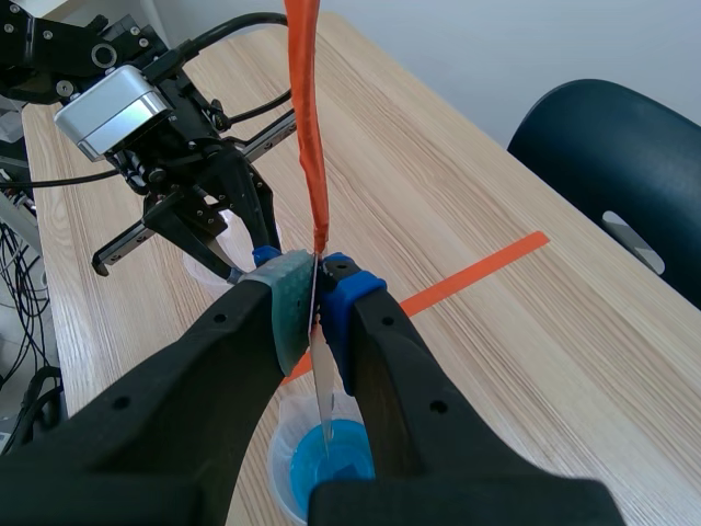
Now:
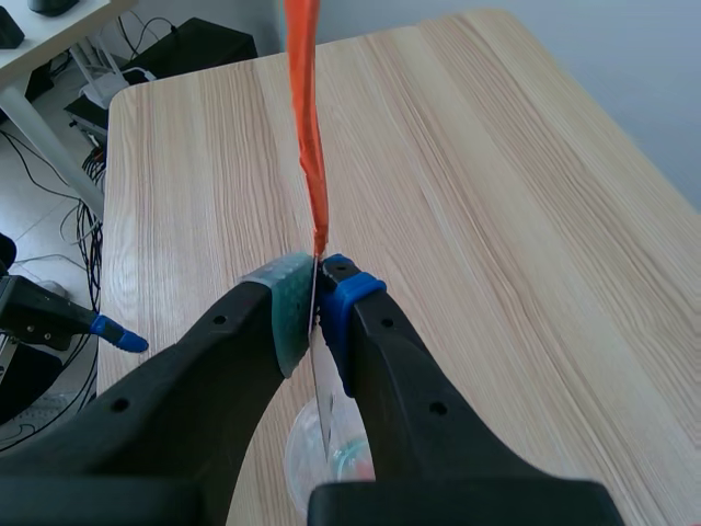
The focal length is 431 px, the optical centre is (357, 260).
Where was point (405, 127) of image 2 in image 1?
[263, 96]
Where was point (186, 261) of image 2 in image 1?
[107, 204]
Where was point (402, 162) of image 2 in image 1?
[262, 118]
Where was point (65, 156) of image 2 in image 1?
out of view
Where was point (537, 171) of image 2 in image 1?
[357, 108]
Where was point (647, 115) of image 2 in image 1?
[460, 78]
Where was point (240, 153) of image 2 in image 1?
hidden
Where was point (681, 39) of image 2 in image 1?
[461, 19]
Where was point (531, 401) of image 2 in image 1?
[358, 235]
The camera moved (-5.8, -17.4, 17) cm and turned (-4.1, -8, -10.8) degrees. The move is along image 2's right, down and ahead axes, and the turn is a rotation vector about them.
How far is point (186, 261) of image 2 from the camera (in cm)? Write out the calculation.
In image 1: (107, 204)
Lens distortion: small
Without the rotation = (107, 204) rotated by (4.1, 8, 10.8) degrees = (195, 139)
Shift in y = 139 − 261 = -122 px
Pixels from centre = 139 − 260 = -121 px
Depth = (focal length × move down − pixels from centre × move ahead) / shift = (431 × (-17.4) − (-121) × 17) / (-122) = (-7499.4 − (-2057)) / (-122) = -5442.4 / (-122) = 44.6 cm
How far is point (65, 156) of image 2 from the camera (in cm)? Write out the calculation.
In image 1: out of view, so can't triangulate
Depth ≈ 80.1 cm
